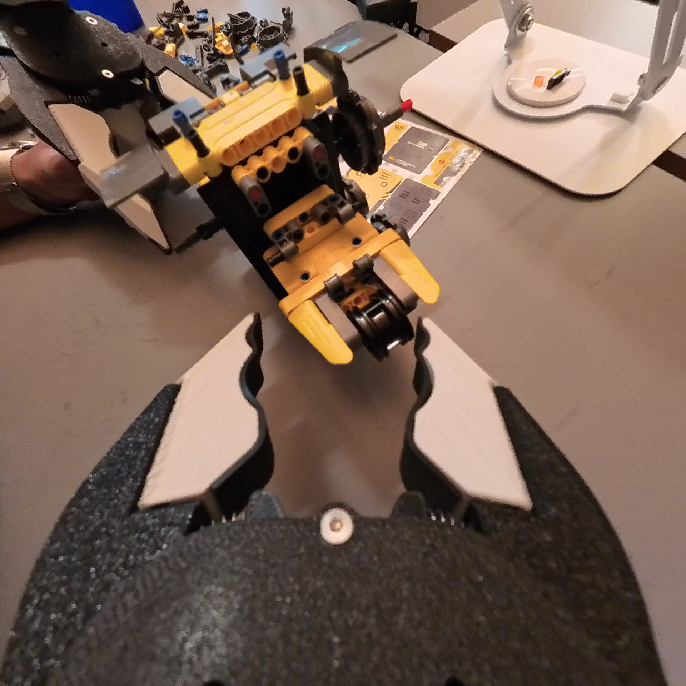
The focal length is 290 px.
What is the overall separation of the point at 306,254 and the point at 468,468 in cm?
11.7

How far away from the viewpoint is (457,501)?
0.064 m

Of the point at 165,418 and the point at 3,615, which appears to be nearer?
the point at 165,418

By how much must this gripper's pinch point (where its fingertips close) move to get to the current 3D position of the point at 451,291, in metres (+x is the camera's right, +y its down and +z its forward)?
(0.080, -0.023, 0.058)

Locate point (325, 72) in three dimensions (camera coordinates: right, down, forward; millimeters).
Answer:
(-7, -115, 123)

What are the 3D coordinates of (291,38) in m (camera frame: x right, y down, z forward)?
(-0.066, -0.389, 0.367)

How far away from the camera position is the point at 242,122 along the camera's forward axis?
11.8 centimetres

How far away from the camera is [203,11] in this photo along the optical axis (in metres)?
0.422

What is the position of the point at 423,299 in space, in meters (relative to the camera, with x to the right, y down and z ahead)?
(0.037, -0.020, 0.131)

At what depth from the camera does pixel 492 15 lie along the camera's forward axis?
323 millimetres

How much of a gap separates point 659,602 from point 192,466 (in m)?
0.218

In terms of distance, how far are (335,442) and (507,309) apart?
0.148 meters

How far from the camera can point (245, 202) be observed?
0.441 feet

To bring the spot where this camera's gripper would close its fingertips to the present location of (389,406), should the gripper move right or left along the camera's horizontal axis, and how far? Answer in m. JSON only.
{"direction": "right", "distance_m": 0.030}

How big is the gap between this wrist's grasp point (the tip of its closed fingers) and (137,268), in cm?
22.5

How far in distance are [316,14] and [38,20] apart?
0.345m

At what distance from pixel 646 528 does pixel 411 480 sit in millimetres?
163

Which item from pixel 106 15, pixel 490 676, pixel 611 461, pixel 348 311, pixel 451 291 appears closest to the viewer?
pixel 490 676

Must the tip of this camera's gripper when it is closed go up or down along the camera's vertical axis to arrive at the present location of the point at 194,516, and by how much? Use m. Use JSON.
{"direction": "down", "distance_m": 0.049}

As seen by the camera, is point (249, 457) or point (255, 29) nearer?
point (249, 457)

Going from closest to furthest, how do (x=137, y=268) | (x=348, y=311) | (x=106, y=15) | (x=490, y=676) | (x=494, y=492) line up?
(x=490, y=676), (x=494, y=492), (x=348, y=311), (x=137, y=268), (x=106, y=15)

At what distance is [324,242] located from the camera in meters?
0.146

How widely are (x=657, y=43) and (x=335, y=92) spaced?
220 mm

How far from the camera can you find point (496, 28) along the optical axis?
0.307 meters

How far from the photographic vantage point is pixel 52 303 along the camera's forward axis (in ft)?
0.866

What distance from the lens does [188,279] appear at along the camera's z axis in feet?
0.823

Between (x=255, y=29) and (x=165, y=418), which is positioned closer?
(x=165, y=418)
